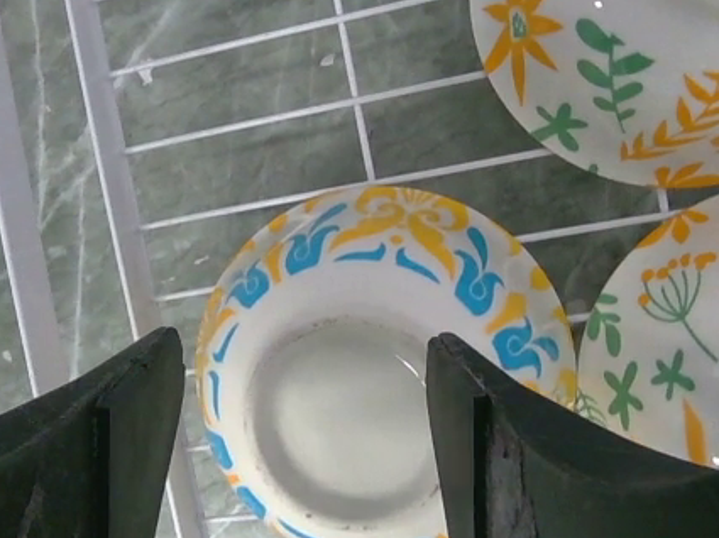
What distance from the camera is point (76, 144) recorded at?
0.911 feet

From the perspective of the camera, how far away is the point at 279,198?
0.264 m

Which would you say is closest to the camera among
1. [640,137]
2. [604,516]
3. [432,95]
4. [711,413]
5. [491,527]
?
[604,516]

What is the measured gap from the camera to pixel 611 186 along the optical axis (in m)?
0.246

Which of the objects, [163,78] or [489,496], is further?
[163,78]

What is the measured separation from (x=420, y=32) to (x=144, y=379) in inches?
7.21

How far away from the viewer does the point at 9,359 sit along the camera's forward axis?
0.291 m

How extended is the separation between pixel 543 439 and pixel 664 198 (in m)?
0.184

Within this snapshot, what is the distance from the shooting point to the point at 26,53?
0.911 feet

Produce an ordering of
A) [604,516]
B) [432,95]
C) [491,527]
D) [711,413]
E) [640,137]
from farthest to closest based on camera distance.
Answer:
[432,95], [640,137], [711,413], [491,527], [604,516]

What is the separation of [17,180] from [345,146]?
125 millimetres

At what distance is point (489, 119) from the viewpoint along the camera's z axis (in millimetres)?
250

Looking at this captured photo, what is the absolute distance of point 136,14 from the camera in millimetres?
268

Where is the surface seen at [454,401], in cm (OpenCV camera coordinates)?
(1.6, 2.2, 11.4)

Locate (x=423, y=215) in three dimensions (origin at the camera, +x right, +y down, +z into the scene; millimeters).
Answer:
(17, -14, 180)

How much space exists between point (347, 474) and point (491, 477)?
3.43 inches

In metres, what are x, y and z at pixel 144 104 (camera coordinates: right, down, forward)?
(-0.089, -0.068, 0.271)

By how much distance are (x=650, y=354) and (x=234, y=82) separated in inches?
7.18

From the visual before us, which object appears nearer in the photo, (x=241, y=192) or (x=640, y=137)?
(x=640, y=137)

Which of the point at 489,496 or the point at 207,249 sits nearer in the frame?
the point at 489,496

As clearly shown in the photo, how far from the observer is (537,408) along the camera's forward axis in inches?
3.83

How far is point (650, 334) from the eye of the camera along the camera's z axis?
176 millimetres

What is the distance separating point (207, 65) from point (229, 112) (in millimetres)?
21
